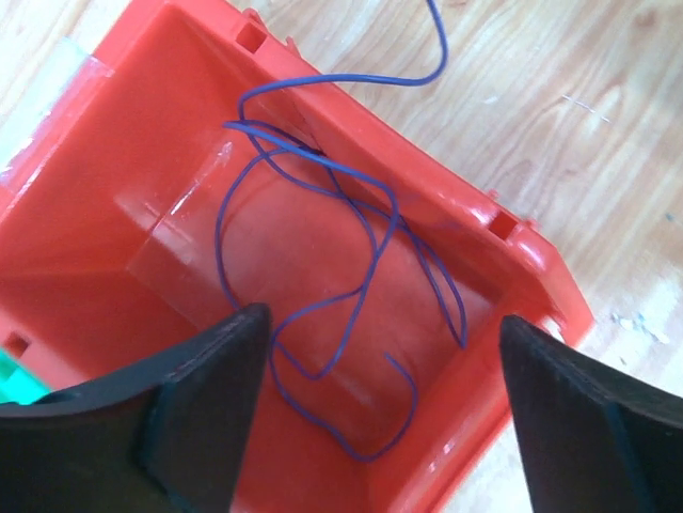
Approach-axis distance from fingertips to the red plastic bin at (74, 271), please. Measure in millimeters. 24 mm
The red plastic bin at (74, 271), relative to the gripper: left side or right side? left
